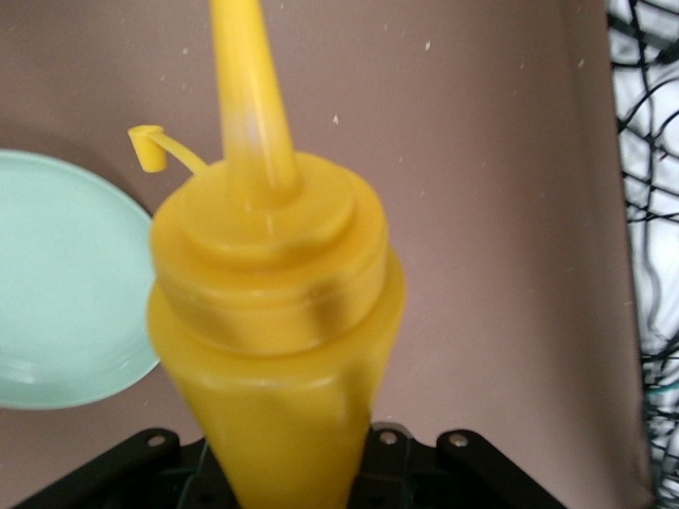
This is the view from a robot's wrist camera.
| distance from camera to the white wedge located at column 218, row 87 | not in the image |
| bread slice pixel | no bread slice in view |
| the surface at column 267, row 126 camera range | 7.4 centimeters |
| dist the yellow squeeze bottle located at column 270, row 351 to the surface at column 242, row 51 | 5.3 centimeters |
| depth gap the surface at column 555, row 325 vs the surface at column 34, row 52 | 20.4 centimeters |
